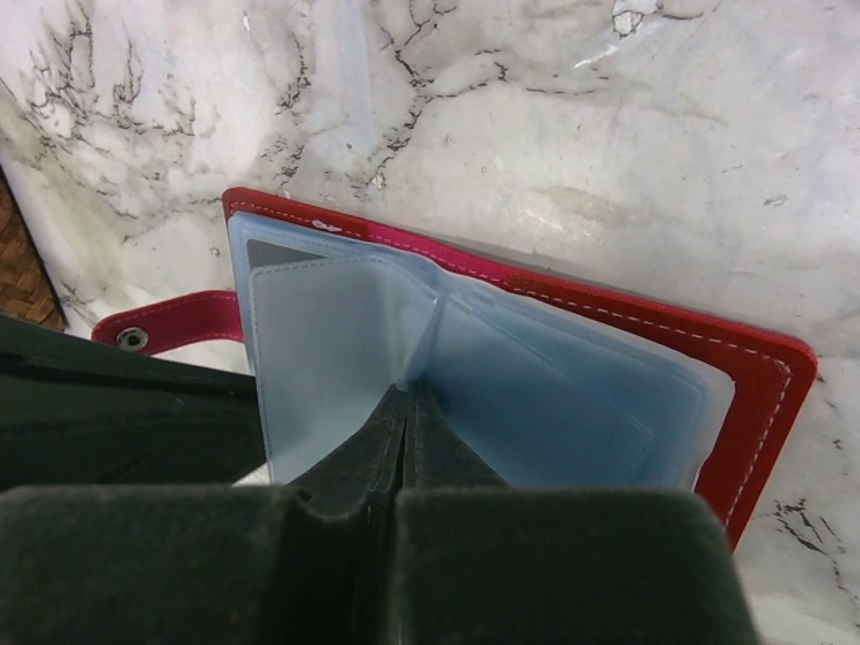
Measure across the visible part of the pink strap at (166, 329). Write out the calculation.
True size ≈ 1.5 cm
Opposite edges: (162, 303), (169, 348)
Size in pixels = √((169 - 162)² + (348 - 303)²) = 46 px
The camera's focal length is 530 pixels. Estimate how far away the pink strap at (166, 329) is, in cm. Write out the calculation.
Distance from the camera = focal length × true size / size in pixels = 530 × 1.5 / 46 = 17.3 cm
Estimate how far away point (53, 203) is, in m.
0.256
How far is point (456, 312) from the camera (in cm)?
12.9
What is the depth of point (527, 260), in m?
0.116
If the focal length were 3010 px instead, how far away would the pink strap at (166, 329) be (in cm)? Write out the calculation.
Distance from the camera = focal length × true size / size in pixels = 3010 × 1.5 / 46 = 98.2 cm
